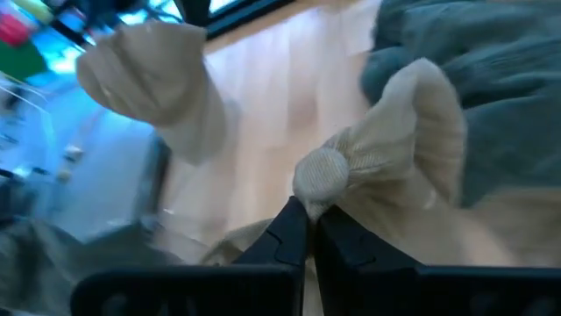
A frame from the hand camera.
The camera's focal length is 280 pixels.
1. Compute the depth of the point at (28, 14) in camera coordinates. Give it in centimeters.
The point at (28, 14) sits about 183.0 centimeters away.
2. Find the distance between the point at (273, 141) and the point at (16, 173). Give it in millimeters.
I'd say 3401 millimeters.
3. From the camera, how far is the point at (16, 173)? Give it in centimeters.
It's about 268.4 centimeters away.
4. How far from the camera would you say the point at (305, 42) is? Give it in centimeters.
Close to 48.2 centimeters.
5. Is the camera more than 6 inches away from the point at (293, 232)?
no
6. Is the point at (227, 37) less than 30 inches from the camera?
yes
